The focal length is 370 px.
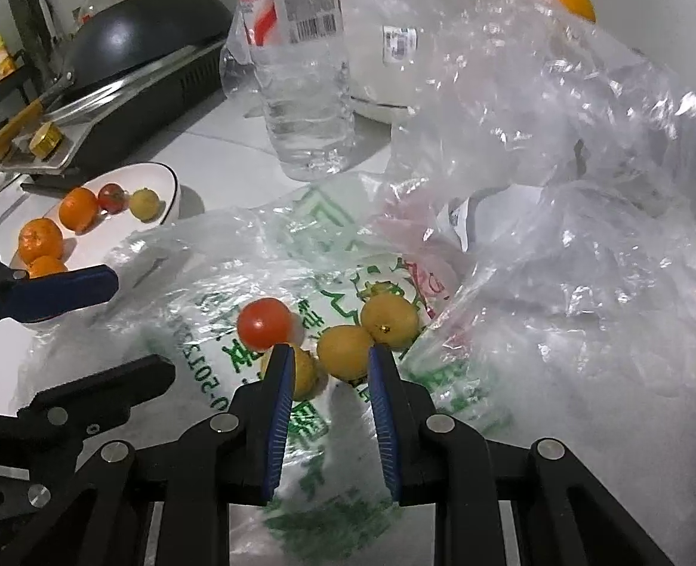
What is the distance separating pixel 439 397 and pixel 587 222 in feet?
0.308

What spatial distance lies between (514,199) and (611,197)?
1.72 inches

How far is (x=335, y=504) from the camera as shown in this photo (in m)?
0.128

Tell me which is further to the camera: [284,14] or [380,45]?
[380,45]

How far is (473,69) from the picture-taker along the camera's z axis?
13.8cm

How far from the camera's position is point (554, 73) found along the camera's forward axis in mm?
107

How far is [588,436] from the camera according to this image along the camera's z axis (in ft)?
0.404

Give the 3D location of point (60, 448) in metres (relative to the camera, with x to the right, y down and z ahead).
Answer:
(-0.083, 0.051, 0.076)

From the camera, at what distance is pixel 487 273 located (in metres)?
0.142

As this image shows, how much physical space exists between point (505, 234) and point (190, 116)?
437mm

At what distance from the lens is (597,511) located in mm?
49

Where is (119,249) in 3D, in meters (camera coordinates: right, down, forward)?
(-0.122, -0.016, 0.168)

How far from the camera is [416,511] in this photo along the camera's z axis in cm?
12.2

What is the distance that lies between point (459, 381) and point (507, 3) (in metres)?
0.176

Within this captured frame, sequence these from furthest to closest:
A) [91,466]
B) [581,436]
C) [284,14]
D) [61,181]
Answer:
1. [61,181]
2. [284,14]
3. [581,436]
4. [91,466]

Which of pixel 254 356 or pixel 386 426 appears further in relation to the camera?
pixel 254 356

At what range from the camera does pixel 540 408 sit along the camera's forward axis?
0.441 feet

